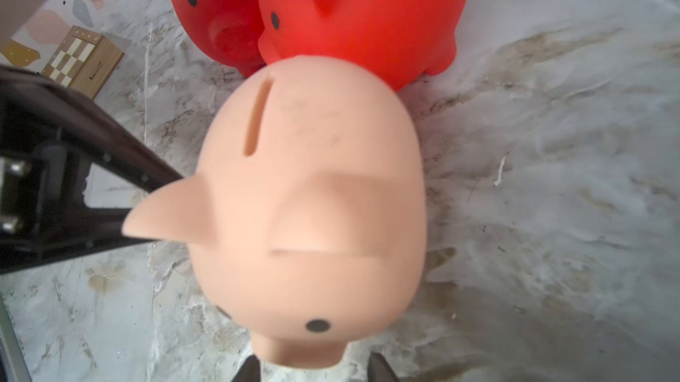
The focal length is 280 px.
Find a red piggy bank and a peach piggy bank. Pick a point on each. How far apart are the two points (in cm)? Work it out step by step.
Red piggy bank: at (376, 17), depth ≈ 12.5 cm
Peach piggy bank: at (296, 213), depth ≈ 7.2 cm
Gap in the image plane ≈ 8.8 cm
Depth gap = 12.5 - 7.2 = 5.3 cm
Distance = √(gap in the image plane² + depth gap²) = √(8.8² + 5.3²) = 10.3 cm
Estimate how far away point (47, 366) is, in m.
0.25
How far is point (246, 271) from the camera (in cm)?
8.2
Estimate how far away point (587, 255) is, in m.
0.12
